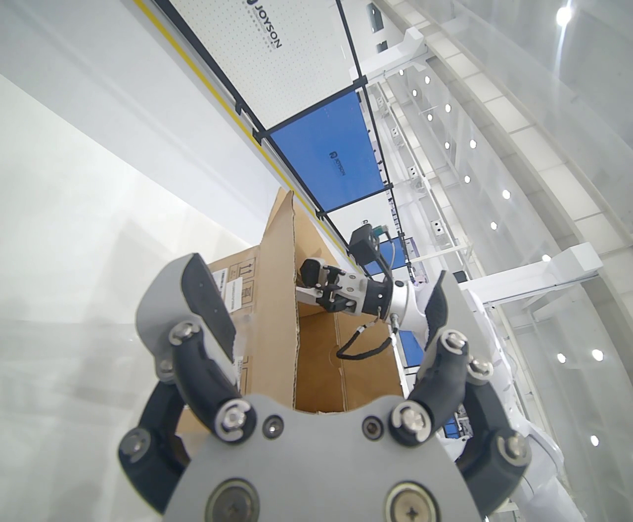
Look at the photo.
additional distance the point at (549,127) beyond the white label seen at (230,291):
4.16 meters
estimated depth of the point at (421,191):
6.93 meters
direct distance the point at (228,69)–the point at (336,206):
1.99 meters
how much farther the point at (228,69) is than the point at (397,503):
1.75 meters
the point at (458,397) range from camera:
0.07 meters
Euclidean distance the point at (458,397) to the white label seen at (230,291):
0.32 meters
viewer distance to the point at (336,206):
3.39 meters
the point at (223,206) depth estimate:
1.59 meters
